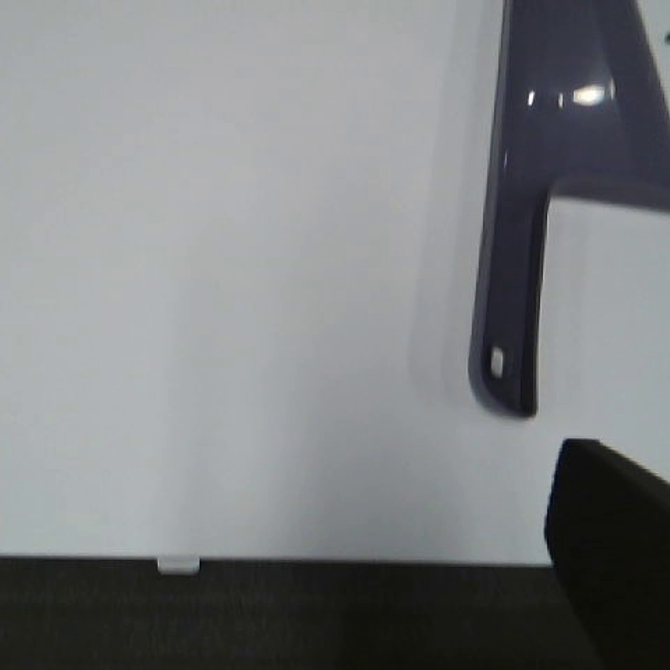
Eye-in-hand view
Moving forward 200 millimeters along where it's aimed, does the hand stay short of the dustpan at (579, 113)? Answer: Yes.
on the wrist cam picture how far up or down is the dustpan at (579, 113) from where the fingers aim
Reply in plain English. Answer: That's 33 millimeters up, gripper frame.
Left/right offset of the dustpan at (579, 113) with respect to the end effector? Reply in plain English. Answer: 182 millimeters right, more or less.
